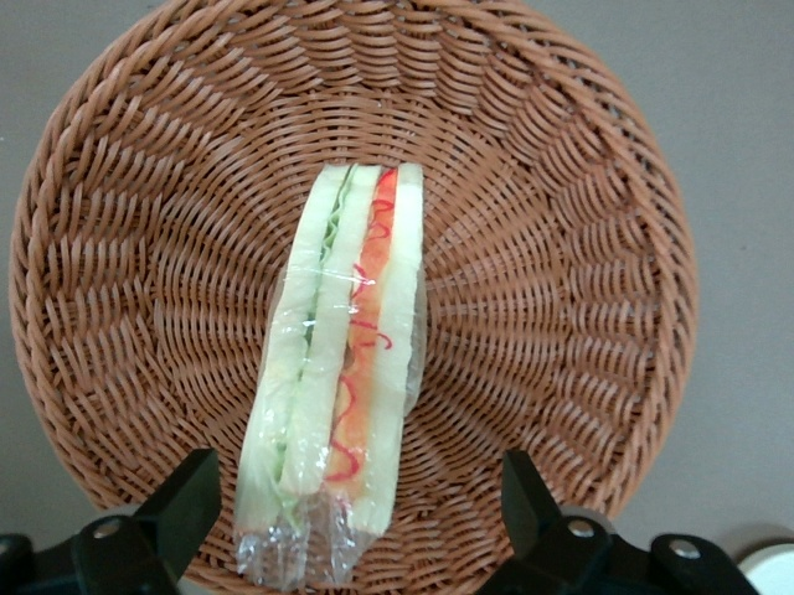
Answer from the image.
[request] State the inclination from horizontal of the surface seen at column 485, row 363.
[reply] 3°
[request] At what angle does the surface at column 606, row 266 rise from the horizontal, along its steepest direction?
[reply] 64°
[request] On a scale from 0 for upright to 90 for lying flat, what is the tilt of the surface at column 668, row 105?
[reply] 90°
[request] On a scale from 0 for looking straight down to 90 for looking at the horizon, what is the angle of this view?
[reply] 11°
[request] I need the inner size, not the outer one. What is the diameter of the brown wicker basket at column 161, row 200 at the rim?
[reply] 0.271 m
